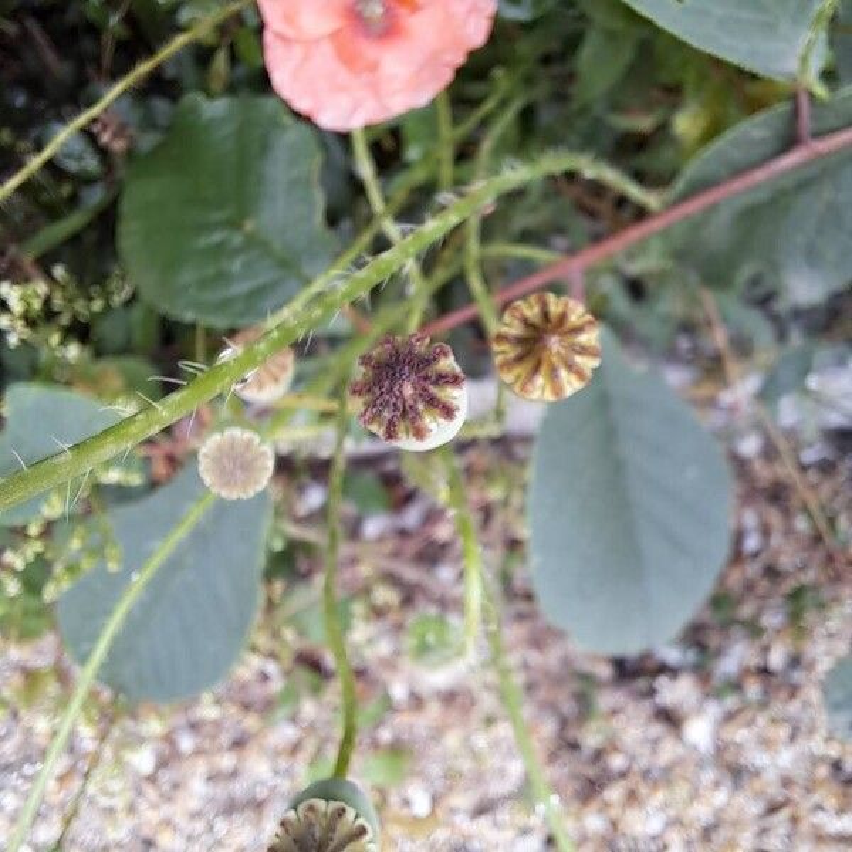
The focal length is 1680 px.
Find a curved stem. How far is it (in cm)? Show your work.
Pixel: (331, 597)
Opposite edges: (342, 395), (345, 776)
Apparent span = sqrt((345 - 342)**2 + (776 - 395)**2) = 381 px
Physical span ~ 5.0 cm
Depth = focal length * physical span / apparent span = 1680 * 5.0 / 381 = 22.0 cm
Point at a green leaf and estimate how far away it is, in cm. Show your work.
Pixel: (626, 511)
Opposite edges: (609, 332), (624, 653)
Apparent span = sqrt((624 - 609)**2 + (653 - 332)**2) = 321 px
Physical span ~ 5.5 cm
Depth = focal length * physical span / apparent span = 1680 * 5.5 / 321 = 28.8 cm
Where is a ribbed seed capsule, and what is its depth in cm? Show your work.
Pixel: (411, 392)
Opposite edges: (372, 350), (452, 438)
Apparent span = sqrt((452 - 372)**2 + (438 - 350)**2) = 119 px
Physical span ~ 1.4 cm
Depth = focal length * physical span / apparent span = 1680 * 1.4 / 119 = 19.8 cm
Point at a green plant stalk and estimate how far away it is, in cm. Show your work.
Pixel: (501, 658)
Opposite edges: (442, 450), (561, 851)
Apparent span = sqrt((561 - 442)**2 + (851 - 450)**2) = 418 px
Physical span ~ 5.6 cm
Depth = focal length * physical span / apparent span = 1680 * 5.6 / 418 = 22.5 cm
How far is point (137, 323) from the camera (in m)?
0.282
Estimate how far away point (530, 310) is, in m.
0.209
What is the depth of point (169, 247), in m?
0.263
